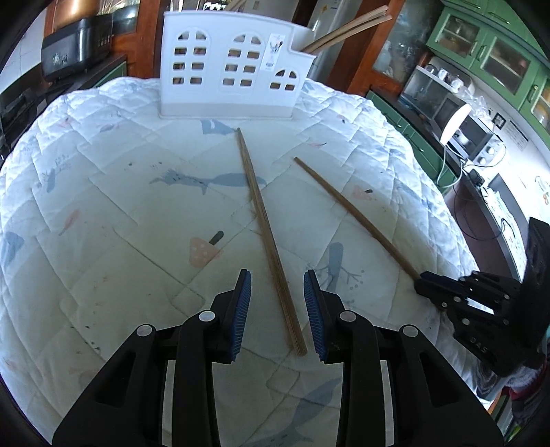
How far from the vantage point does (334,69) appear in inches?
44.14

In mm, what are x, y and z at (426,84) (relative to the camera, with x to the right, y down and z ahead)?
(937, -867, 867)

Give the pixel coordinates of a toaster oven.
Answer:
[474, 134]

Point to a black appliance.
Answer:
(75, 45)

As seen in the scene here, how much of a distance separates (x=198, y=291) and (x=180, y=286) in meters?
0.012

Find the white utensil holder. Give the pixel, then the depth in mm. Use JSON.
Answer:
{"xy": [226, 69], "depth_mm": 193}

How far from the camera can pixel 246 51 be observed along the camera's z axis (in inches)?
7.08

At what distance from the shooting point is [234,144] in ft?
0.718

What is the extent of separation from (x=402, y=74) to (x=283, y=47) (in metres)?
1.457

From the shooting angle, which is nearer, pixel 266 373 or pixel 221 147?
pixel 266 373

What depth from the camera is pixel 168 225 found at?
0.474ft

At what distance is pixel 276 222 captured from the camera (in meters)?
0.173

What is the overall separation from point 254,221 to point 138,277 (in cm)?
9.8

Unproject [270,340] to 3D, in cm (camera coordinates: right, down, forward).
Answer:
(-0.5, 7.4, 11.8)

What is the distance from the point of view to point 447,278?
0.505 feet

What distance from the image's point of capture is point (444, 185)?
0.715m

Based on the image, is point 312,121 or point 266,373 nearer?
point 266,373

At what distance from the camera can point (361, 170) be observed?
10.24 inches

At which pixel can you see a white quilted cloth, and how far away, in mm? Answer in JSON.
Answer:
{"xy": [102, 206], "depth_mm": 134}

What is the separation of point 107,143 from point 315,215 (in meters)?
0.245
